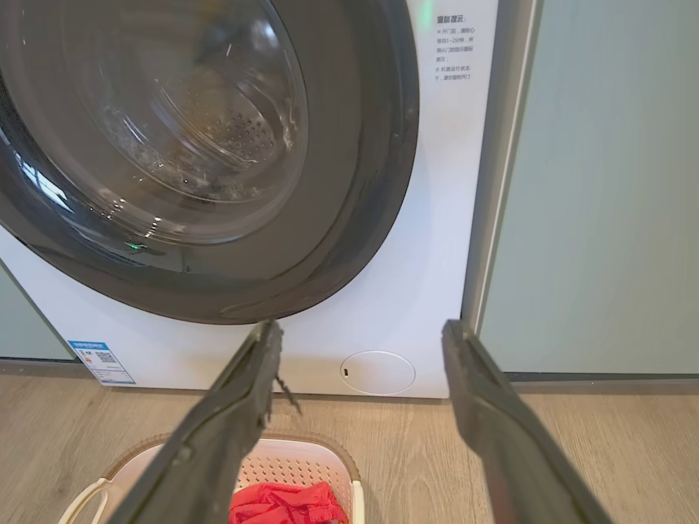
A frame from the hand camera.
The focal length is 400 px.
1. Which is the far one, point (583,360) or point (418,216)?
point (583,360)
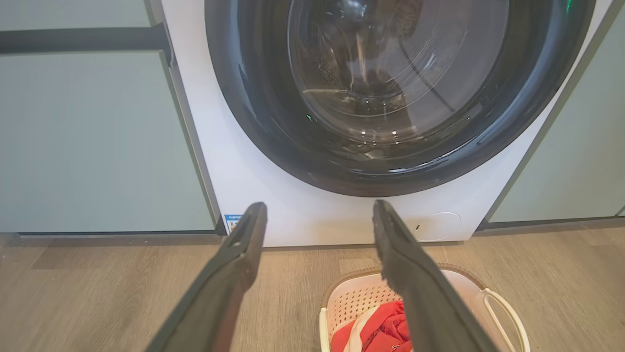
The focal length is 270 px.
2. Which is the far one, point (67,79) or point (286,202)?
point (286,202)
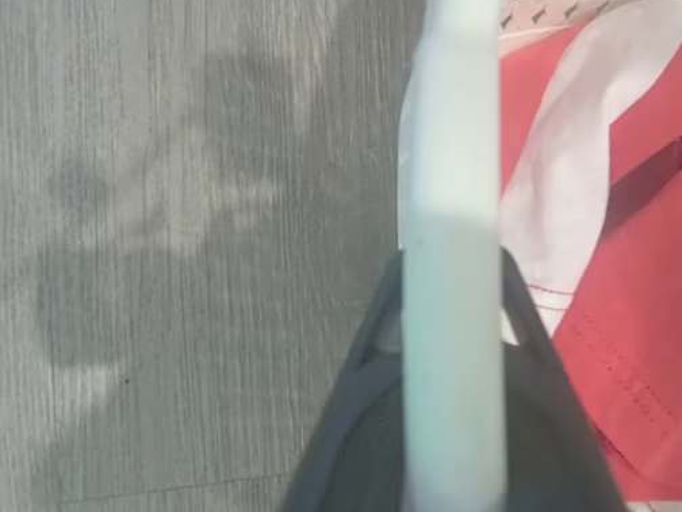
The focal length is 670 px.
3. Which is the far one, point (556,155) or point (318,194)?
point (318,194)
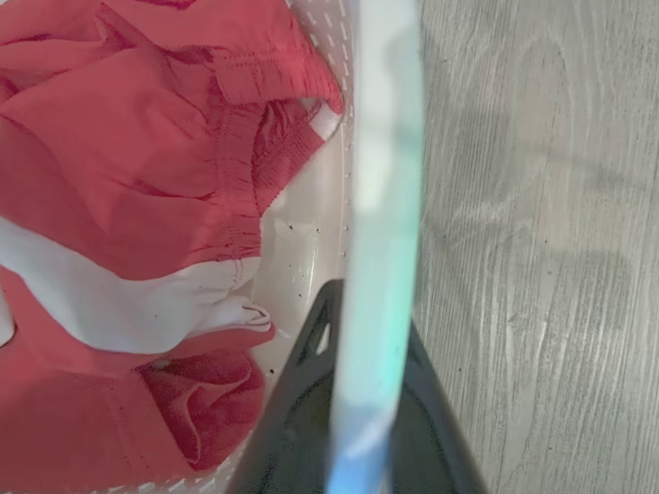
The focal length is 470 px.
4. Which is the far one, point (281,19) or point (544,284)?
point (544,284)
